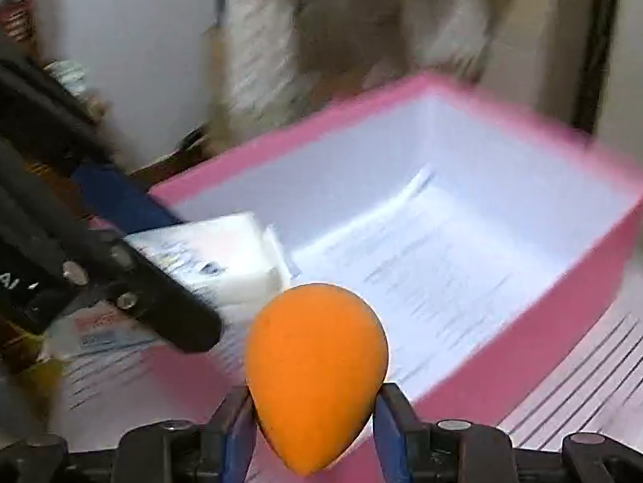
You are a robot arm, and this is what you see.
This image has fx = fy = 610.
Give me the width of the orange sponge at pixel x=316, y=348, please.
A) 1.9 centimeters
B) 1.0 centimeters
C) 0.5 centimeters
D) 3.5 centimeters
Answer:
D) 3.5 centimeters
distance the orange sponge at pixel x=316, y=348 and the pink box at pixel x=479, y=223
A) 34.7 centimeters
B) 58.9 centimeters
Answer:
A) 34.7 centimeters
